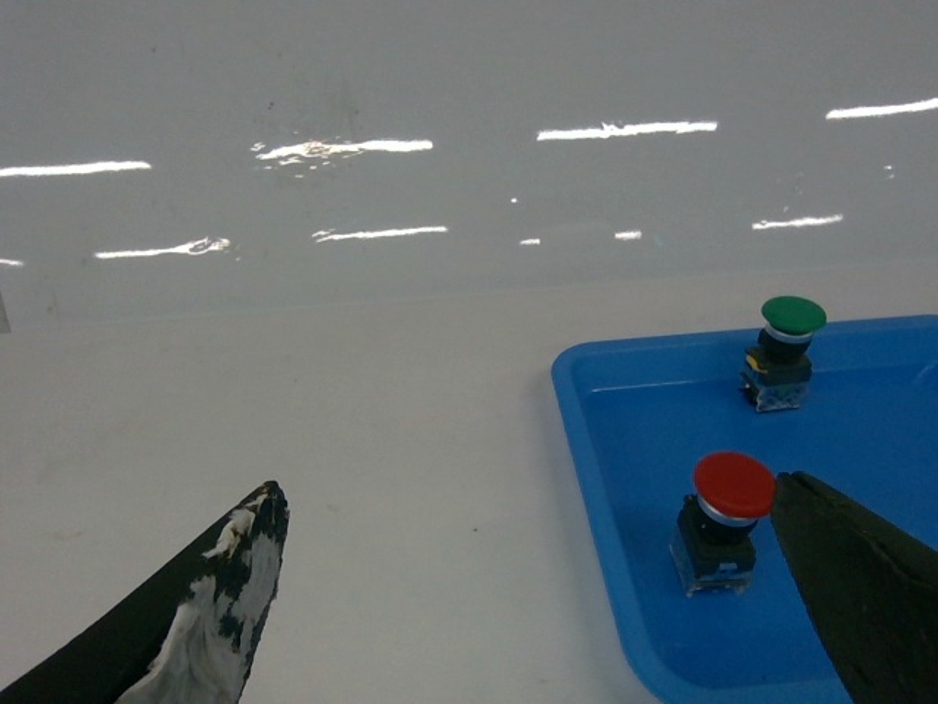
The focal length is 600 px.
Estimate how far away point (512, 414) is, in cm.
43.4
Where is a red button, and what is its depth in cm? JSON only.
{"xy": [735, 483], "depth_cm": 27.4}
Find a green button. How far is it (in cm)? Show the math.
Pixel: (789, 314)
Opposite edges: (764, 316), (825, 316)
Span in the image = 825 − 764 = 61 px
True span ≈ 3.8 cm
Distance = focal length × true span ÷ span in the image = 600 × 3.8 ÷ 61 = 37.4 cm
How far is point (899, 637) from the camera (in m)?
0.074
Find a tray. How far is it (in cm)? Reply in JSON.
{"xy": [650, 404], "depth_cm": 43.0}
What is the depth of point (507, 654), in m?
0.295
